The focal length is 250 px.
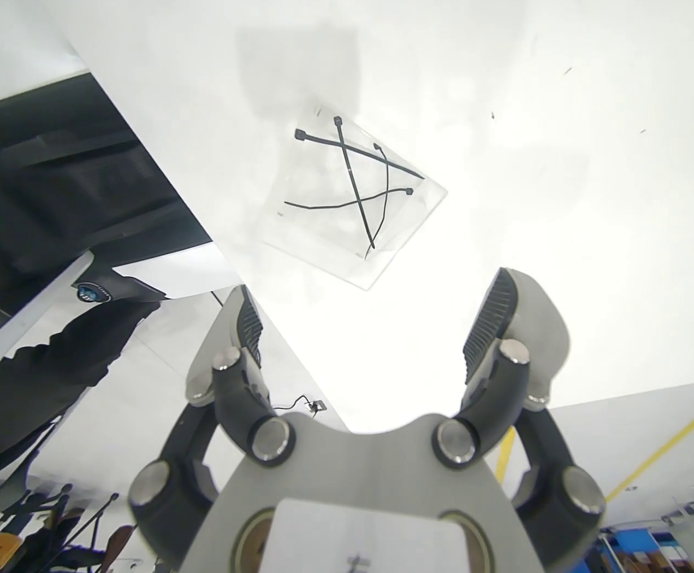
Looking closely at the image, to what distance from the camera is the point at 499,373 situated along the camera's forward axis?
0.226 feet

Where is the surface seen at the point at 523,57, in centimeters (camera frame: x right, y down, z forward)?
(10.6, -13.7, 12.6)

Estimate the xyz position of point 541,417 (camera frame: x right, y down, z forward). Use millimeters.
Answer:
(60, 40, 73)

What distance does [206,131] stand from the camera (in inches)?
6.42

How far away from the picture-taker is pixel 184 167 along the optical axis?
0.178 m

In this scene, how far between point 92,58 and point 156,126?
0.042 meters

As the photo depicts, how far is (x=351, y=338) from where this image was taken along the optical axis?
286 millimetres

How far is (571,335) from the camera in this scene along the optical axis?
0.270 meters

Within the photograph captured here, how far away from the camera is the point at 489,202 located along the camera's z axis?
180 millimetres

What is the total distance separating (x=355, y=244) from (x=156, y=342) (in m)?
1.487

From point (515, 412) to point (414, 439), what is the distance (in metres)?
0.030

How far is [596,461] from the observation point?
85.20 inches

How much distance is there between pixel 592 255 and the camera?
205 mm

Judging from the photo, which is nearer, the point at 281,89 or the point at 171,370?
the point at 281,89

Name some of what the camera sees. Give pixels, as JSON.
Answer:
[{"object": "clear sheet", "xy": [318, 238]}]

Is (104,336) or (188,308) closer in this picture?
(104,336)

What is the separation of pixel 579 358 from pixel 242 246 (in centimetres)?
41.4

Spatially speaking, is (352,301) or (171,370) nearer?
(352,301)
